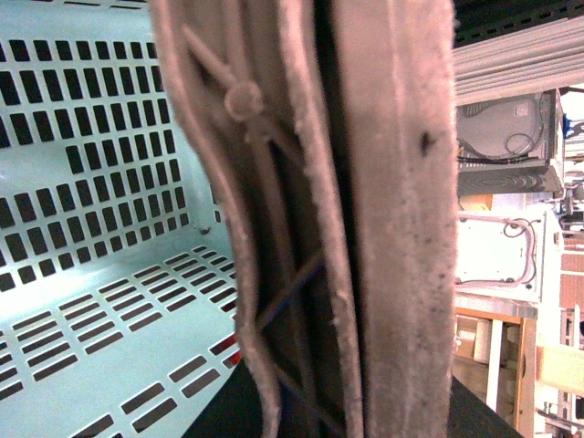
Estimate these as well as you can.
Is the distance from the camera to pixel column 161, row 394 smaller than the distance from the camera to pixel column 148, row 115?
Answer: Yes.
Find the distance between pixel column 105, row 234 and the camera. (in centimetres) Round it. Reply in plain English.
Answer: About 30 cm.
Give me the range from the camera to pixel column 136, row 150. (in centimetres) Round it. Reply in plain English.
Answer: The depth is 30 cm.
